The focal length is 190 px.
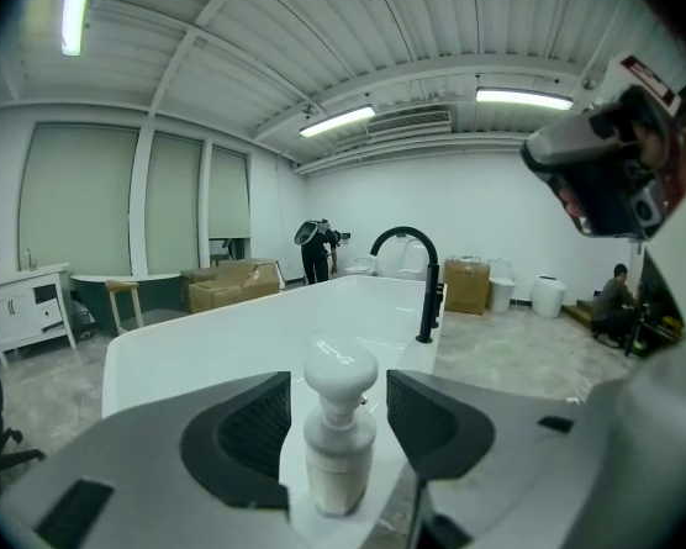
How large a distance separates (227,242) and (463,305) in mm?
3685

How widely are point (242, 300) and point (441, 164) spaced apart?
3.508 m

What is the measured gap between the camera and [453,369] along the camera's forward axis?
1.145 meters

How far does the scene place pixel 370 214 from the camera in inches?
135.02

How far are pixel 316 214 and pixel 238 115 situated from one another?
94.18 inches

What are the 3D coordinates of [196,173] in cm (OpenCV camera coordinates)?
(-221.2, -155.6, 219.0)

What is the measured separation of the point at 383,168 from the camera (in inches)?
125.44

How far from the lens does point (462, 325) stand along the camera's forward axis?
1.831 m

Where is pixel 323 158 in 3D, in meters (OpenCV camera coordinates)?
(-0.355, -2.215, 3.214)

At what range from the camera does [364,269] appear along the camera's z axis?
10.431 ft

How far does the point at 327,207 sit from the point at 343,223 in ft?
1.747

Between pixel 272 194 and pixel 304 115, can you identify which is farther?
pixel 272 194

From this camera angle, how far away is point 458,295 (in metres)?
2.164

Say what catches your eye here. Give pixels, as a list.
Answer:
- bottle (337,444)

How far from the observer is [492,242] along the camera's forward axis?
8.213ft

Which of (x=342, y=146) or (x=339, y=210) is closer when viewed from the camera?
(x=342, y=146)

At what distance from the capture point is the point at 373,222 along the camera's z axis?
135.09 inches

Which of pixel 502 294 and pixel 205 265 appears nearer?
pixel 502 294
